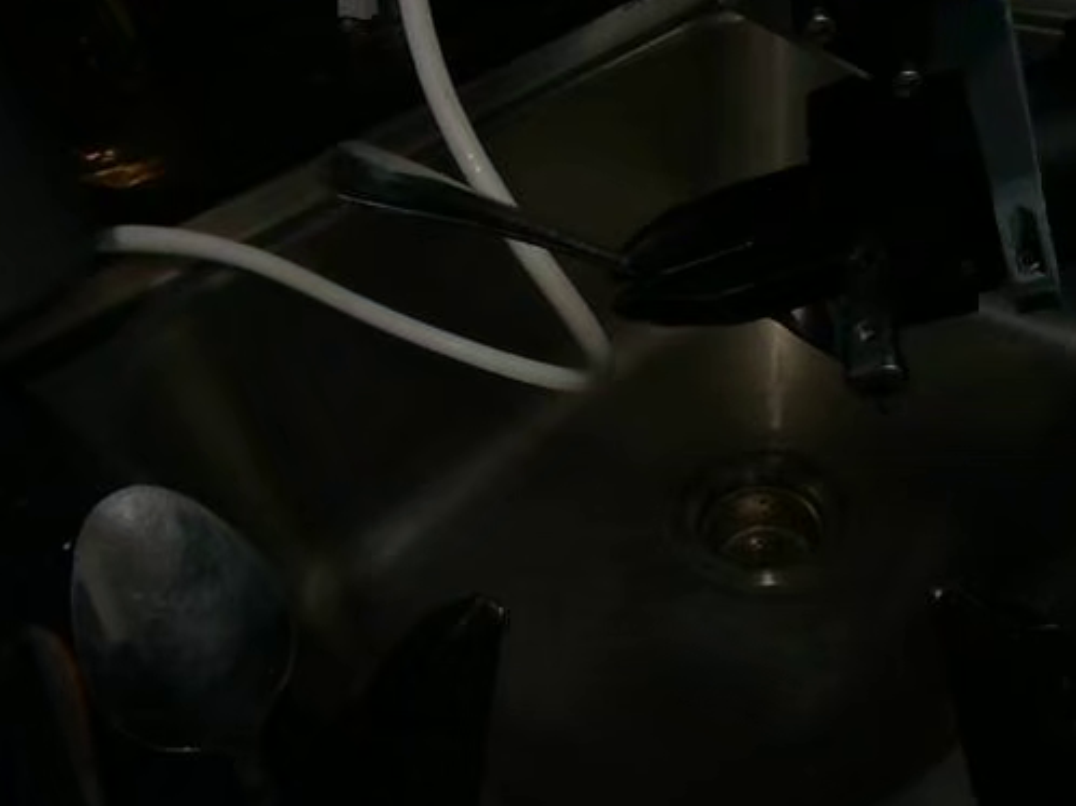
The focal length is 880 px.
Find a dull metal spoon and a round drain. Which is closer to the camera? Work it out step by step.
Dull metal spoon: pixel (173, 603), depth ≈ 18.7 cm
Round drain: pixel (761, 519), depth ≈ 51.1 cm
Depths: 18.7 < 51.1
Closer to the camera: dull metal spoon
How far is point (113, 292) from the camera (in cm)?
35.5
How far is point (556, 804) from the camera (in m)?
0.393
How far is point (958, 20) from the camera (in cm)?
15.4
